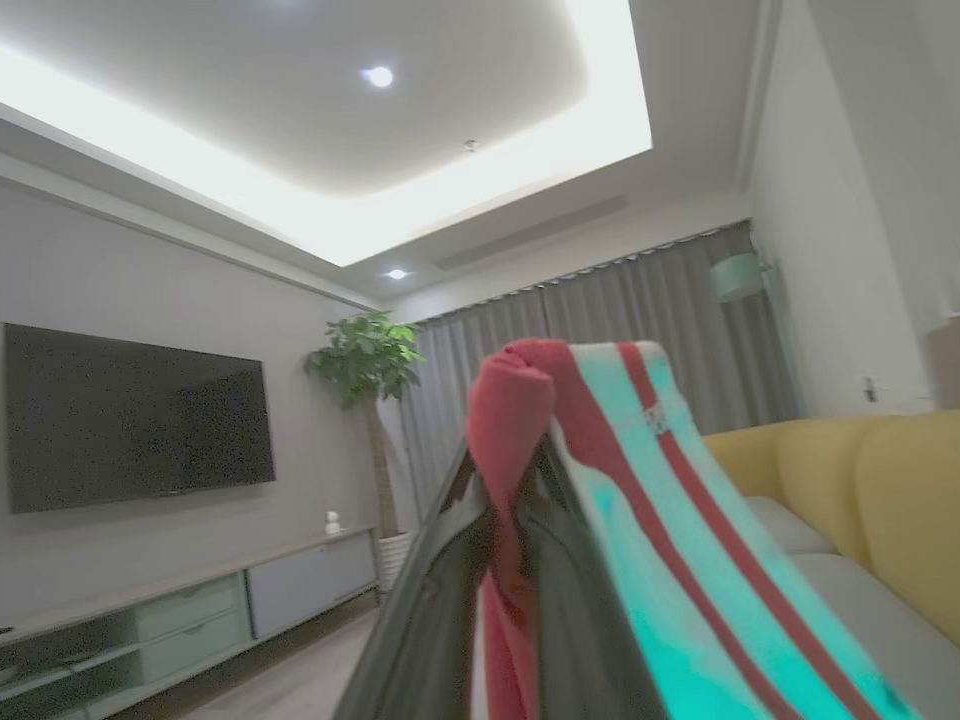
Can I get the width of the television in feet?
about 2.4 ft
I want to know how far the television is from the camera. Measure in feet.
about 7.1 ft
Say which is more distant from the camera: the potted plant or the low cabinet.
the potted plant
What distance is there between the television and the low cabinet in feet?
about 2.9 ft
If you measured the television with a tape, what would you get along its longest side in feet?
about 3.8 ft
